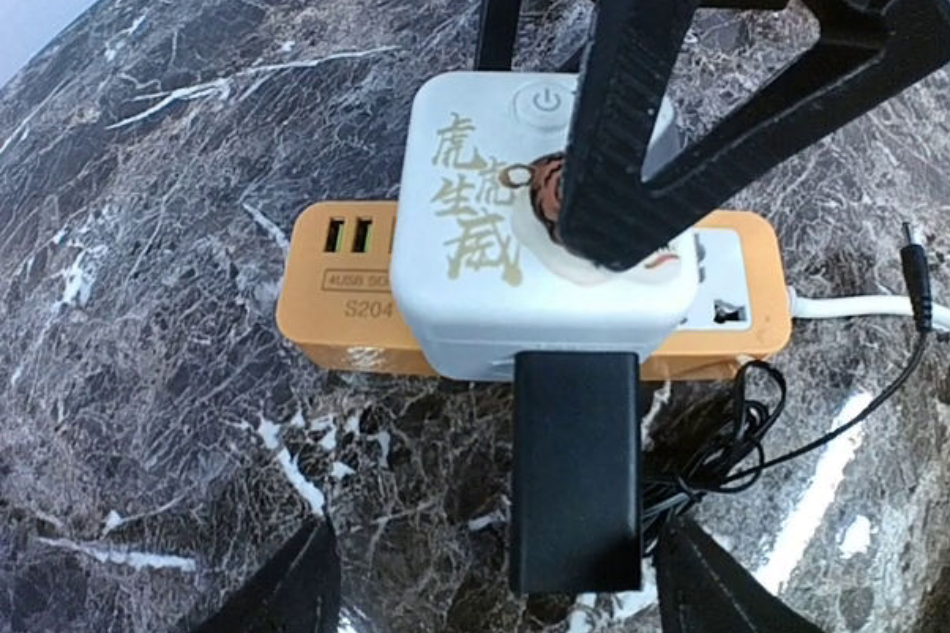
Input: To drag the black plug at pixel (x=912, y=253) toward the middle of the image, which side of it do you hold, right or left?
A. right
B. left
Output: B
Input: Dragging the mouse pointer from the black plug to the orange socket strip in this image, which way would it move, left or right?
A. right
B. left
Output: B
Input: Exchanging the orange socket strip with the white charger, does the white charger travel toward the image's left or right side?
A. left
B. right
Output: A
